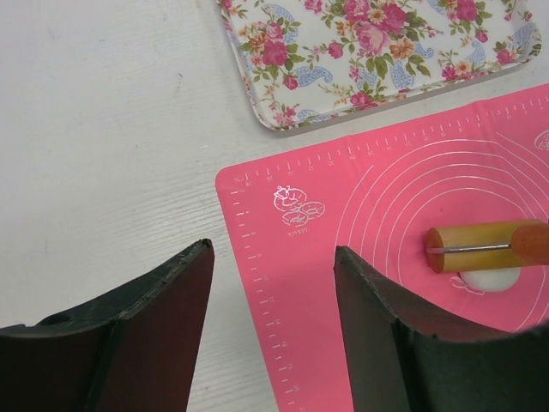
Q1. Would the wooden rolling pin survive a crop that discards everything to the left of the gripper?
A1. Yes

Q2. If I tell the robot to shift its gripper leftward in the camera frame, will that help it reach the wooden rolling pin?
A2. No

